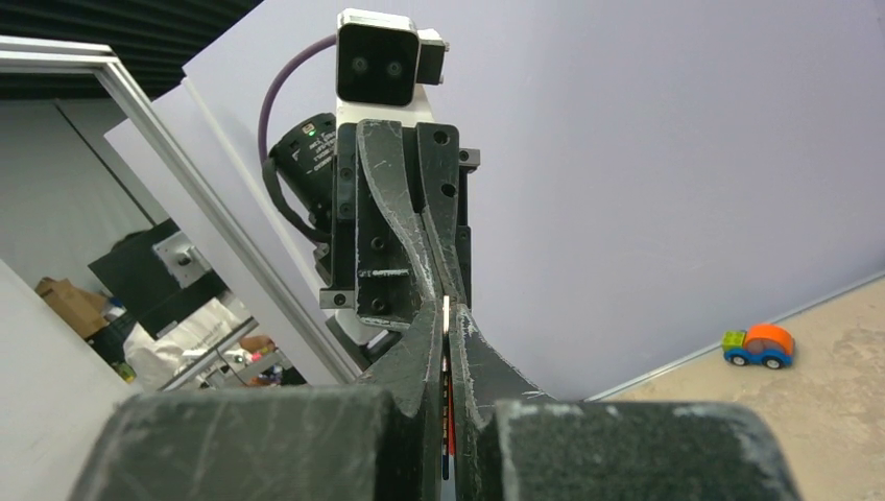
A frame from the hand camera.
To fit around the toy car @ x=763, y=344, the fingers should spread 2.4 inches.
